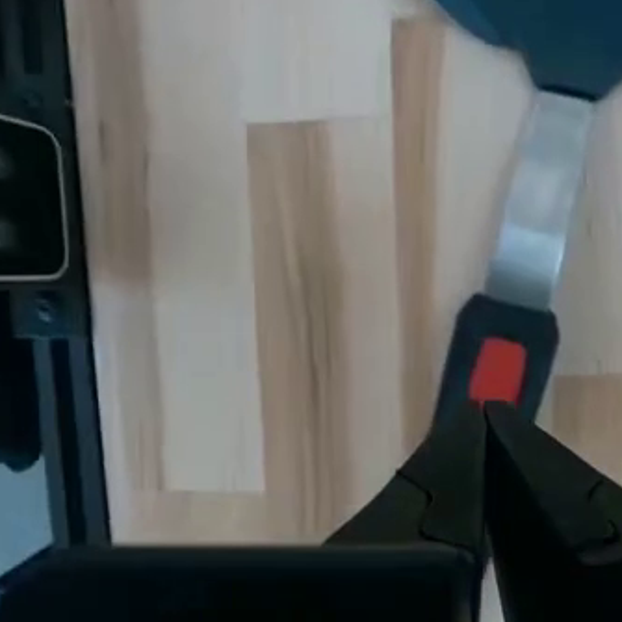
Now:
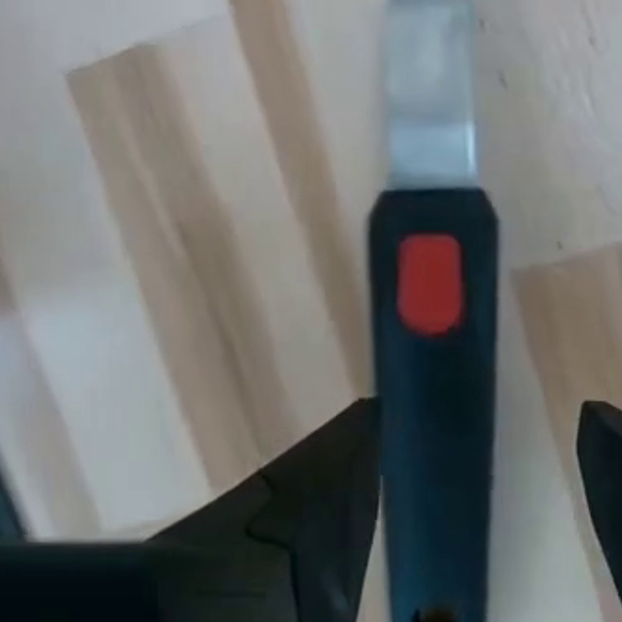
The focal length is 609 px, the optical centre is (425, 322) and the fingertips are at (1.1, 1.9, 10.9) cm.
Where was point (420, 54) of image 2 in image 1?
[538, 194]
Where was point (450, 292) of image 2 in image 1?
[511, 383]
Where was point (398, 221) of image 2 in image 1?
[483, 321]
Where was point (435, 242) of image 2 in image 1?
[508, 344]
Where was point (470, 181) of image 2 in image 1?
[546, 304]
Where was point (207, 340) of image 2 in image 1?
[297, 360]
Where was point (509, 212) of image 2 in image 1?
[567, 335]
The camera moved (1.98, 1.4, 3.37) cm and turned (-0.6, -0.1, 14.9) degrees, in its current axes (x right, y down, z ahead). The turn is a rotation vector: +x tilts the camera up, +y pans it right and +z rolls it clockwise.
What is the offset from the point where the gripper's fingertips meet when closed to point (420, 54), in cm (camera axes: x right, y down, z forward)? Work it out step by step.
Match in image 1: (538, 194)
Lens distortion: small
With the camera's turn undone = (538, 194) rotated by (0.6, 0.1, -14.9) degrees = (502, 162)
Shift in y = 162 - 54 = 108 px
Pixels from centre = 162 - 322 = -160 px
Depth = (focal length · move down - pixels from centre · move ahead) / shift = (609 · 1.4 - (-160) · 3.37) / 108 = (852.6 - (-539.2)) / 108 = 1391.8 / 108 = 12.9 cm
Right of the camera = (x - centre x) · depth / focal length = (420 - 425) · 12.9 / 609 = -0.1 cm
Down from the camera = (y - centre y) · depth / focal length = (54 - 322) · 12.9 / 609 = -5.7 cm
From the fingertips = (right, down, depth) - fingertips = (-0.1, -5.7, 12.9) - (1.1, 1.9, 10.9) = (-1.2, -7.6, 2.0) cm
Would closing now pinch that exact spot? no
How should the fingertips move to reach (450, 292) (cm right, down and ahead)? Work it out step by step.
Match in image 1: (511, 383)
Lens distortion: small
With the camera's turn undone = (511, 383) rotated by (0.6, 0.1, -14.9) degrees = (524, 352)
Shift in x = 524 - 450 = 74 px
Pixels from centre = 524 - 425 = 99 px
Depth = (focal length · move right - pixels from centre · move ahead) / shift = (609 · 1.98 - 99 · 3.37) / 74 = (1205.82 - 333.63) / 74 = 872.19 / 74 = 11.8 cm
Right of the camera = (x - centre x) · depth / focal length = (450 - 425) · 11.8 / 609 = 0.5 cm
Down from the camera = (y - centre y) · depth / focal length = (292 - 322) · 11.8 / 609 = -0.6 cm
From the fingertips = (right, down, depth) - fingertips = (0.5, -0.6, 11.8) - (1.1, 1.9, 10.9) = (-0.6, -2.5, 0.9) cm
Would closing now pinch that exact spot? no
